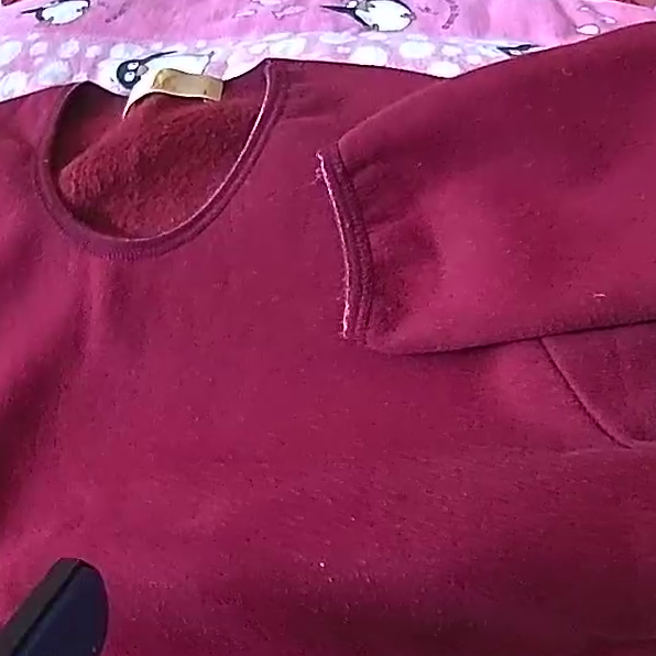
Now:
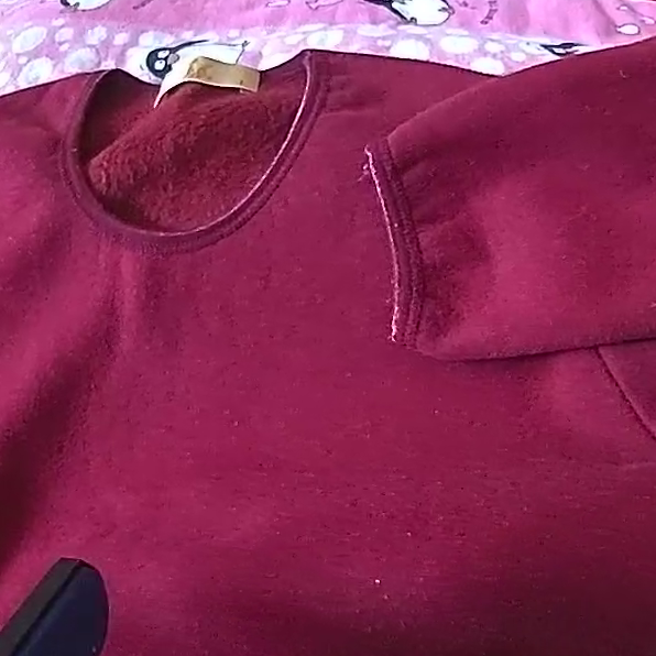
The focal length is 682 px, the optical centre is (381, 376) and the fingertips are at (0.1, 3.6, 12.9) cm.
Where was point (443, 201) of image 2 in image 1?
[392, 201]
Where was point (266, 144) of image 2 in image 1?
[226, 152]
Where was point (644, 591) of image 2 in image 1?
[587, 573]
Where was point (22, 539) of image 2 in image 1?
out of view
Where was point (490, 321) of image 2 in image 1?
[436, 316]
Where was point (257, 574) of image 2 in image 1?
[212, 558]
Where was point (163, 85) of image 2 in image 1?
[130, 96]
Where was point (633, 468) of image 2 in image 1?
[575, 454]
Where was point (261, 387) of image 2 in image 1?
[219, 384]
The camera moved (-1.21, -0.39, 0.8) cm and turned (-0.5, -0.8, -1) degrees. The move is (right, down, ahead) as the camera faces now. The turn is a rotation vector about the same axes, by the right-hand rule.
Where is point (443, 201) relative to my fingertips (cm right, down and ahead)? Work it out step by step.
In image 1: (392, 201)
Lens distortion: small
With the camera's turn undone = (392, 201) rotated by (0.5, 0.8, 1) degrees = (405, 195)
Shift in x = 405 - 443 = -38 px
Pixels from centre = 405 - 381 = 24 px
Depth = (focal length · move right - pixels from centre · move ahead) / shift = (682 · (-1.21) - 24 · 0.8) / (-38) = (-825.22 - 19.2) / (-38) = -844.42 / (-38) = 22.2 cm
Right of the camera ≈ 2.1 cm
Down from the camera ≈ -5.9 cm
Offset = (right, down, depth) - fingertips = (2.1, -5.9, 22.2) - (0.1, 3.6, 12.9) = (2.0, -9.5, 9.3) cm
Between the fingers? no
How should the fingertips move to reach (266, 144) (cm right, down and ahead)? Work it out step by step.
In image 1: (226, 152)
Lens distortion: too large to triangulate
Depth ≈ 24.3 cm
Right of the camera ≈ -4.3 cm
Down from the camera ≈ -8.7 cm
Offset = (right, down, depth) - fingertips = (-4.3, -8.7, 24.3) - (0.1, 3.6, 12.9) = (-4.4, -12.3, 11.4) cm
Between the fingers? no
